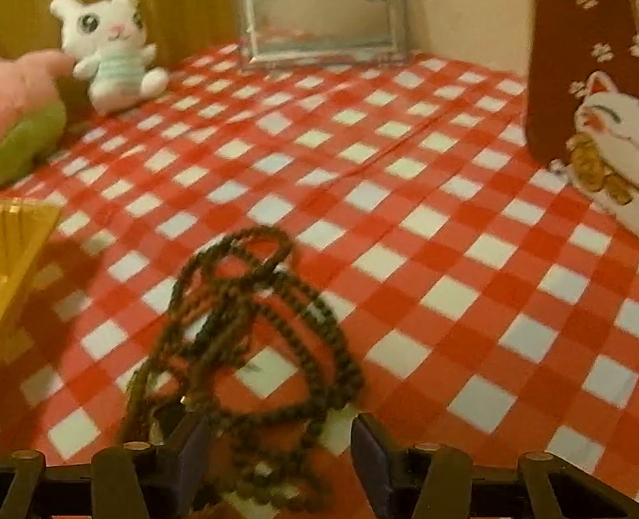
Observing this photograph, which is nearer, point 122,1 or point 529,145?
point 529,145

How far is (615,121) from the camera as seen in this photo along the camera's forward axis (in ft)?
1.04

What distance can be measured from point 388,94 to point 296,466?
1.457ft

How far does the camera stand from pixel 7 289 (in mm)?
294

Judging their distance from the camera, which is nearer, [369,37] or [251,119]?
[251,119]

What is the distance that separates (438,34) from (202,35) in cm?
38.9

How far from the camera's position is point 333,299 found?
0.33 m

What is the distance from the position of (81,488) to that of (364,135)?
0.45 meters

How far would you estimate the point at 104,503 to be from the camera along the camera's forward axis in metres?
0.07

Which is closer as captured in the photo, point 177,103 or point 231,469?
point 231,469

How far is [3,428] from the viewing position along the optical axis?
10.69 inches

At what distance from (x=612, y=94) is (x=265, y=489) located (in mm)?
347

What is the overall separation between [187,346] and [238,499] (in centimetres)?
11.0

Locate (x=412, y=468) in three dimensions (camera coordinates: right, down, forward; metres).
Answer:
(0.019, 0.040, 0.093)

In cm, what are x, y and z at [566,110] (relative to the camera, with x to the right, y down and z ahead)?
(19.9, -12.2, 36.2)

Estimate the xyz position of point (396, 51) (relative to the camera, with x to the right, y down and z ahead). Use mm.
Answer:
(101, -265, 604)

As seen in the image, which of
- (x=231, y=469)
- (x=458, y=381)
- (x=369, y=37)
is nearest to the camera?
(x=231, y=469)

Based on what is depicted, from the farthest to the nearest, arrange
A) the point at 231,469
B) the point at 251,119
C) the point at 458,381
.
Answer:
the point at 251,119
the point at 458,381
the point at 231,469

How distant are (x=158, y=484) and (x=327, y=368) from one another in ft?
0.68

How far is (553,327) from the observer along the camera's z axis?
284 millimetres

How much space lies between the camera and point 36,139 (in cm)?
53.7

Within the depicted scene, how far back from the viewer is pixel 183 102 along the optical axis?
625mm

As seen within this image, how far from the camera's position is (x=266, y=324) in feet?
1.05
